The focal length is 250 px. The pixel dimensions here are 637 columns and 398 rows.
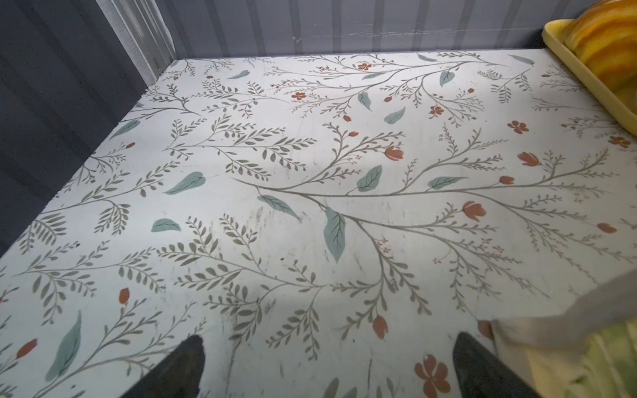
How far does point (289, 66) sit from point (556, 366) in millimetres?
339

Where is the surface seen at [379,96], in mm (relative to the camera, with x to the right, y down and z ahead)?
(65, -101, 265)

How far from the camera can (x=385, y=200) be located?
0.183 metres

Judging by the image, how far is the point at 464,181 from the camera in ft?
0.616

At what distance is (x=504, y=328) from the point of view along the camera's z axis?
124 millimetres

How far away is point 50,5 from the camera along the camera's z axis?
0.266 meters

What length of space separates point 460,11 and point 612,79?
182mm

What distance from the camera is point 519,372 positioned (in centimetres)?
11.3

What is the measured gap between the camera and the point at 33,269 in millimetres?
174

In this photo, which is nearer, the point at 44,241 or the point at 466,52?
the point at 44,241

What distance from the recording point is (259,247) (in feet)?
0.555

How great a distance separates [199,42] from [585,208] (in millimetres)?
476

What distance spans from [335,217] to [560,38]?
331 millimetres

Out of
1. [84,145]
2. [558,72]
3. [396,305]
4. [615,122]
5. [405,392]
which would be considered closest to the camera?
[405,392]

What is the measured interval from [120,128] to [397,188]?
281mm

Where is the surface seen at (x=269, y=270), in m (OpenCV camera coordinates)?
(-0.031, 0.042, 0.158)

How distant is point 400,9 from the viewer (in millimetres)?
329

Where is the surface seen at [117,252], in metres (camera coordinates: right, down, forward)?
(-0.138, 0.034, 0.177)

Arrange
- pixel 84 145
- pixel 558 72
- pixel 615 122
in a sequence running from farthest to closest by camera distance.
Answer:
pixel 84 145, pixel 558 72, pixel 615 122

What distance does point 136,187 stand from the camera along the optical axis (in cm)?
21.4

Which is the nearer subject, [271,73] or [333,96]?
[333,96]

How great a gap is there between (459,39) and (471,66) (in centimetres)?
9.1

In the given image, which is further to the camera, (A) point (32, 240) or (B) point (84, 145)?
(B) point (84, 145)
